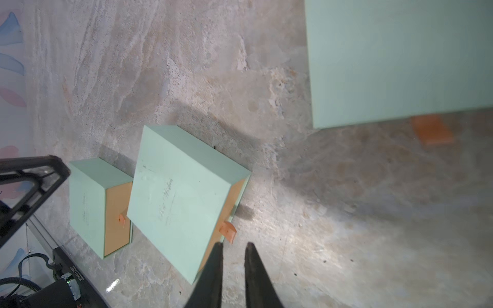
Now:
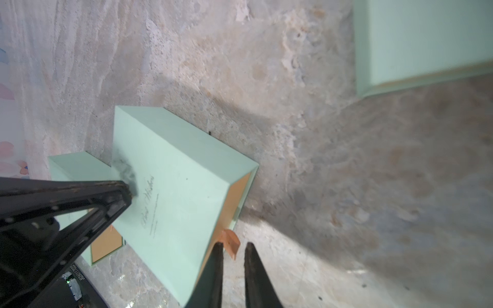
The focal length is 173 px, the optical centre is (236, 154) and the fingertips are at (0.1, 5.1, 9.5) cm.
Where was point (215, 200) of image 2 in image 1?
[220, 196]
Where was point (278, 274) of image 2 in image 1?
[264, 258]
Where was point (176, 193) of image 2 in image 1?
[190, 192]
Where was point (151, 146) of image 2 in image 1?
[171, 156]
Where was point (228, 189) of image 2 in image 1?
[230, 189]
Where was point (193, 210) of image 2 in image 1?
[203, 204]
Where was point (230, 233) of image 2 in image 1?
[228, 225]
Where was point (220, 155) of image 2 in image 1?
[223, 165]
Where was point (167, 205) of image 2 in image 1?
[182, 201]
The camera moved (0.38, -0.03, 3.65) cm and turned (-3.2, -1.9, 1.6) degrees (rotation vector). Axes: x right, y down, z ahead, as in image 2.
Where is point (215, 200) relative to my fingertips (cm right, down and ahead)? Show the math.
Same point in image 1: (220, 196)
Lens distortion: small
With the camera's turn undone = (220, 196) rotated by (3.2, 1.9, -1.6) degrees = (227, 186)
Parallax in y = 186 - 200 = -14 px
Pixels from centre = 186 - 154 = 32 px
Depth = (focal length * move down - pixels from centre * move ahead) / parallax = (173 * (-0.03) - 32 * 3.65) / (-14) = (-5.19 - 116.8) / (-14) = -121.99 / (-14) = 8.7 cm
Right of the camera = (x - centre x) * depth / focal length = (215 - 236) * 8.7 / 173 = -1.1 cm
Down from the camera = (y - centre y) * depth / focal length = (200 - 154) * 8.7 / 173 = 2.3 cm
From the fingertips = (right, down, depth) - fingertips = (-1.1, 2.3, 8.7) - (0.1, 5.1, 9.5) = (-1.2, -2.8, -0.8) cm
If I closed now, would that point be between the fingertips? no
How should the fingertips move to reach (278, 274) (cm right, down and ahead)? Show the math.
Same point in image 1: (264, 258)
Lens distortion: small
With the camera's turn undone = (264, 258) rotated by (3.2, 1.9, -1.6) degrees = (272, 245)
Parallax in y = 245 - 274 = -29 px
Pixels from centre = 245 - 154 = 91 px
Depth = (focal length * move down - pixels from centre * move ahead) / parallax = (173 * (-0.03) - 91 * 3.65) / (-29) = (-5.19 - 332.15) / (-29) = -337.34 / (-29) = 11.6 cm
Right of the camera: about 2.9 cm
Down from the camera: about 7.6 cm
From the fingertips = (right, down, depth) - fingertips = (2.9, 7.6, 11.6) - (0.1, 5.1, 9.5) = (2.8, 2.5, 2.1) cm
If I closed now, would that point be between the fingertips? no
